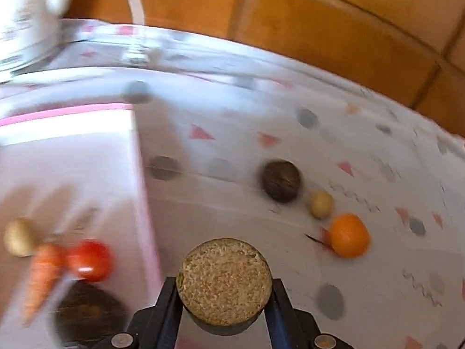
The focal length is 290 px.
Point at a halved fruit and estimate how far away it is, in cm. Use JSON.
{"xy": [223, 287], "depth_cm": 10.3}
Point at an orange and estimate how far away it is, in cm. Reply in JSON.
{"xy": [350, 235], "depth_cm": 22.8}
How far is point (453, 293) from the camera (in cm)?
25.2
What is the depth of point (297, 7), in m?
0.366
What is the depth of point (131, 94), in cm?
30.0
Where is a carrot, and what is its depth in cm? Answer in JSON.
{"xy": [42, 280], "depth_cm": 15.6}
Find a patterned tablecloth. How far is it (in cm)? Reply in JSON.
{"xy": [389, 306], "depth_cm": 22.4}
